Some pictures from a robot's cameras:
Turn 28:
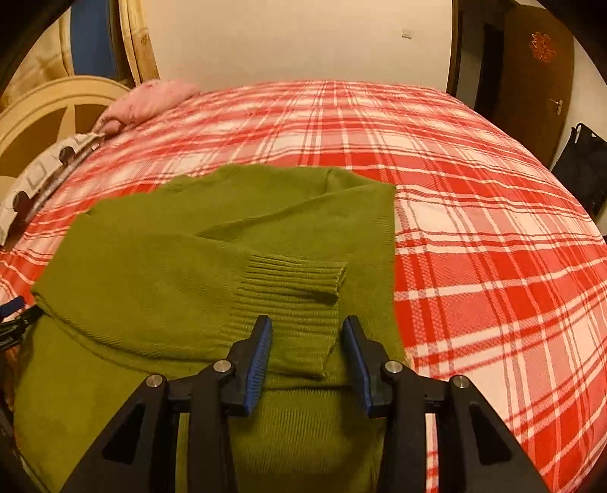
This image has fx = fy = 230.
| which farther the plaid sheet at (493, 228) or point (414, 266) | plaid sheet at (493, 228) |
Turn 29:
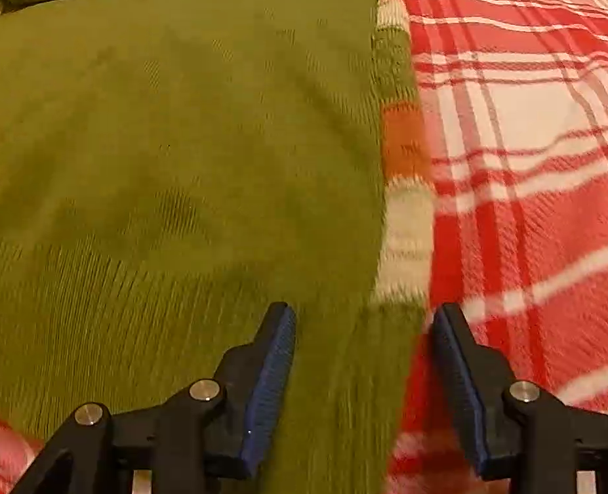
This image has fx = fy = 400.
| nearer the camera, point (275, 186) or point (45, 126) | point (275, 186) |
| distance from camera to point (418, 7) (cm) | 20 |
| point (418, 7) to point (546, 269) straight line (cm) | 17 |
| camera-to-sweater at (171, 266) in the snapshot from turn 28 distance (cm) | 16 |
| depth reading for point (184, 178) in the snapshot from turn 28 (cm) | 27 |
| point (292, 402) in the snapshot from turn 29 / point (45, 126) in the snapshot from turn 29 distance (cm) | 17 |
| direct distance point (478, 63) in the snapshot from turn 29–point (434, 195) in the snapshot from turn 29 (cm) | 9 |
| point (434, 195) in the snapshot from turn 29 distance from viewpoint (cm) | 13 |
